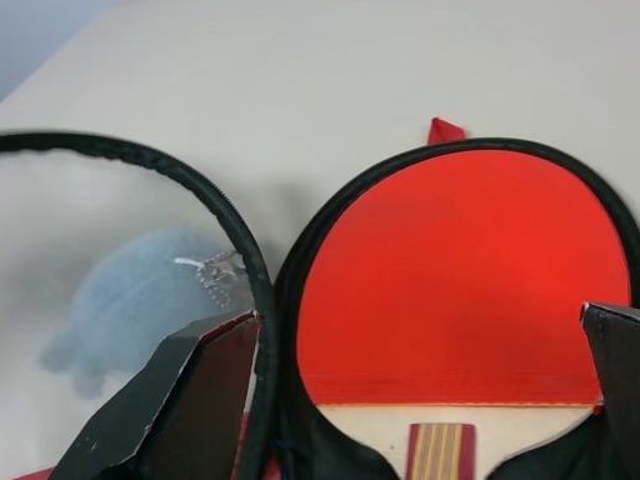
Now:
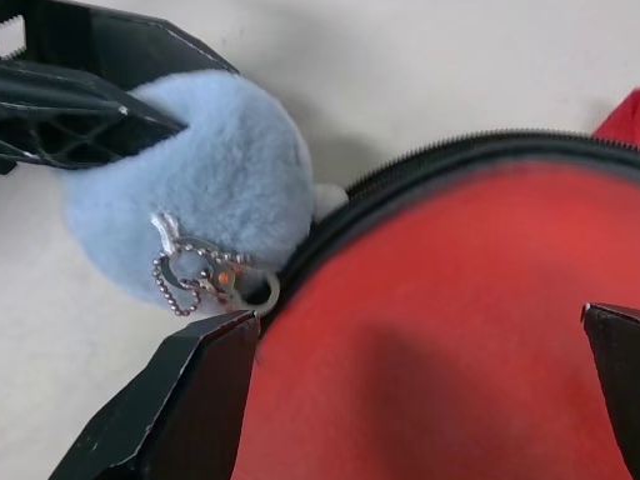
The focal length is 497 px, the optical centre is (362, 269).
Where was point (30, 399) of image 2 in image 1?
out of view
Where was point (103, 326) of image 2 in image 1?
hidden
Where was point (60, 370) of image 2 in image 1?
hidden
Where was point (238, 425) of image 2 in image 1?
on the gripper
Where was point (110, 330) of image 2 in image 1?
hidden
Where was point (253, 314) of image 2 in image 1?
on the gripper
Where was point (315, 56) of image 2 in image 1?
hidden
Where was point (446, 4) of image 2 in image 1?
[291, 151]
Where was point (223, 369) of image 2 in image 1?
on the gripper
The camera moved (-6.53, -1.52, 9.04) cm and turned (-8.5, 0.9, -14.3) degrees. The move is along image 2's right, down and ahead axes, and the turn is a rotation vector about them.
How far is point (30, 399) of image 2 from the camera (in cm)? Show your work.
In image 1: out of view, so can't triangulate
Estimated depth ≈ 16.8 cm
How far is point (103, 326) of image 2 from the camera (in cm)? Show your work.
In image 1: hidden, so can't triangulate
Estimated depth ≈ 17.7 cm
